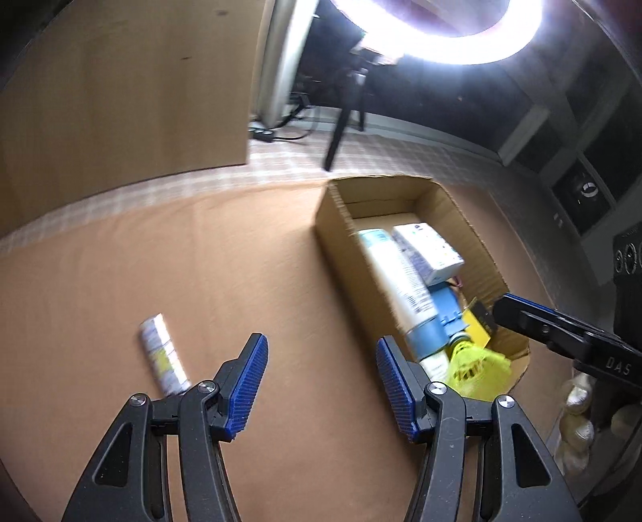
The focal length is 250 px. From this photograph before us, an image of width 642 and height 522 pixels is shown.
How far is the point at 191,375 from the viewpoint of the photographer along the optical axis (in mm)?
175

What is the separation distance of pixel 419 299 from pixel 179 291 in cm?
23.0

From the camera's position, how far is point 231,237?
246mm

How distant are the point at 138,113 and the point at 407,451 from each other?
1.478ft

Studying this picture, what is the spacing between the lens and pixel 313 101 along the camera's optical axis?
0.327 metres

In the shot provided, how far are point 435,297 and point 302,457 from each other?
0.205 meters

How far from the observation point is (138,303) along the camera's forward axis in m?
0.186

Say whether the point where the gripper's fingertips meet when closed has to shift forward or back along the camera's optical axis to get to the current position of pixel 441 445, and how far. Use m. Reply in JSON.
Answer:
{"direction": "back", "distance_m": 0.084}

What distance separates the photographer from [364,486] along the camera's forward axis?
0.161 metres

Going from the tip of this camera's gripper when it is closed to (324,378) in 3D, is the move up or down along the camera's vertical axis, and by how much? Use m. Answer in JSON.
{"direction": "down", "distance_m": 0.057}

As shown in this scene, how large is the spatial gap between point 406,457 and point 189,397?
0.220 meters

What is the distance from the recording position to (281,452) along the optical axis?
0.538 ft

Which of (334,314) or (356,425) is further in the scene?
(334,314)

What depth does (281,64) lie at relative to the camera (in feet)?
0.863

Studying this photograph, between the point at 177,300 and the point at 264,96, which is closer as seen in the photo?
the point at 177,300

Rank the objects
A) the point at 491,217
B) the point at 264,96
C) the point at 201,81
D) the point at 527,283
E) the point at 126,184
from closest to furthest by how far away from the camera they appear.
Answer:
the point at 201,81 → the point at 126,184 → the point at 264,96 → the point at 527,283 → the point at 491,217

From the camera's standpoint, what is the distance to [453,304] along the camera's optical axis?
0.251 m

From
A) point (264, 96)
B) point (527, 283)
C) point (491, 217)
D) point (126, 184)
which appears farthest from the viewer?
point (491, 217)

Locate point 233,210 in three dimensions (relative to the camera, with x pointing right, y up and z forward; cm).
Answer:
(-9.8, 7.1, 26.3)

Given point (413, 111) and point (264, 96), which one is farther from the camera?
point (413, 111)

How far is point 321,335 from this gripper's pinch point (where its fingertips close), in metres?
0.095

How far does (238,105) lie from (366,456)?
39.0 centimetres

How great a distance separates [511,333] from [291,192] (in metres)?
0.323

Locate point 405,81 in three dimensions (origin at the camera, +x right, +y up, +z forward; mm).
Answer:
(184, 420, 404)

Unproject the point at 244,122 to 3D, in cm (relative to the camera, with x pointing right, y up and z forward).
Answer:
(-9.4, 18.6, 25.7)

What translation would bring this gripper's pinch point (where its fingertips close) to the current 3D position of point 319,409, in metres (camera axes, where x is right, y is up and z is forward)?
(-0.001, -0.081, 0.060)

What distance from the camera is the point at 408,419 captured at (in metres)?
0.065
